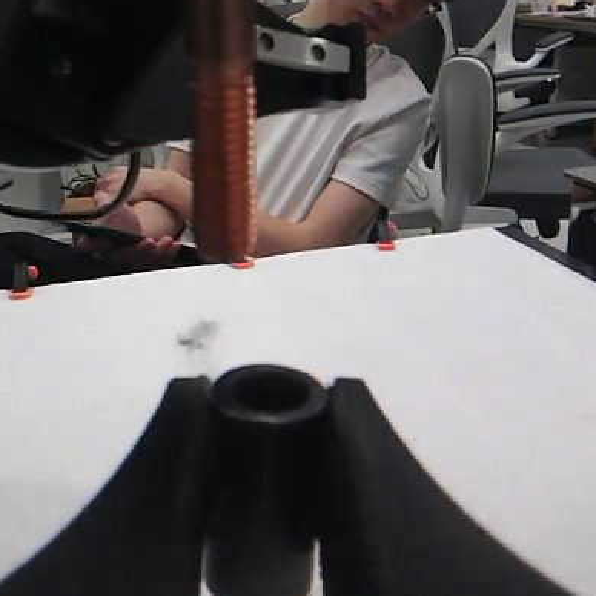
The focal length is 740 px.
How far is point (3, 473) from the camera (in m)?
0.407
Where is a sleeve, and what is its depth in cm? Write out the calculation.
Location: (395, 140)
Edge pixels: (362, 193), (401, 106)
Span in pixels = √((401 − 362)² + (193 − 106)²) = 95 px
Actual span ≈ 12.6 cm
Depth = focal length × actual span ÷ span in pixels = 740 × 12.6 ÷ 95 = 98.1 cm
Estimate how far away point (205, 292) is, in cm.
63.6
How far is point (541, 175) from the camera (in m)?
1.973
